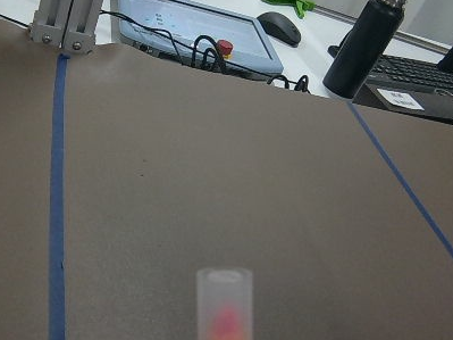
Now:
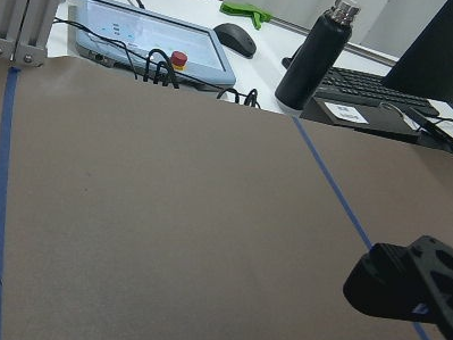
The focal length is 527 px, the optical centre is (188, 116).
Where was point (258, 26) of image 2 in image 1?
[301, 15]
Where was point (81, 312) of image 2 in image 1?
[145, 298]
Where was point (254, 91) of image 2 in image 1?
[305, 78]
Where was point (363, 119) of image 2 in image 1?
[419, 106]
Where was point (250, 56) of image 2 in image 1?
[295, 45]
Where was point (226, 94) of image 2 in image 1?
[275, 82]
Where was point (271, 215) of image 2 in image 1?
[333, 201]
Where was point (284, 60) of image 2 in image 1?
[330, 49]
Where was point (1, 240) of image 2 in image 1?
[61, 225]
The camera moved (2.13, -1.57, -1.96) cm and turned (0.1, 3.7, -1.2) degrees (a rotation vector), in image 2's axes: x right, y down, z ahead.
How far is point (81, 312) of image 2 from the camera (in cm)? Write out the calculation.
In image 1: (145, 298)
Lens distortion: small
Without the rotation = (145, 298) rotated by (-0.1, -3.7, 1.2) degrees = (107, 299)
Disparity in x = 107 - 81 = 26 px
Pixels from centre = 107 - 188 = -81 px
Depth = (focal length * move right - pixels from centre * move ahead) / disparity = (527 * 2.13 - (-81) * (-1.96)) / 26 = (1122.51 - 158.76) / 26 = 963.75 / 26 = 37.1 cm
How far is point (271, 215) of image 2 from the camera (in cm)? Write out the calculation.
In image 1: (333, 201)
Lens distortion: small
Without the rotation = (333, 201) rotated by (-0.1, -3.7, 1.2) degrees = (295, 203)
Disparity in x = 295 - 271 = 24 px
Pixels from centre = 295 - 188 = 107 px
Depth = (focal length * move right - pixels from centre * move ahead) / disparity = (527 * 2.13 - 107 * (-1.96)) / 24 = (1122.51 - (-209.72)) / 24 = 1332.23 / 24 = 55.5 cm
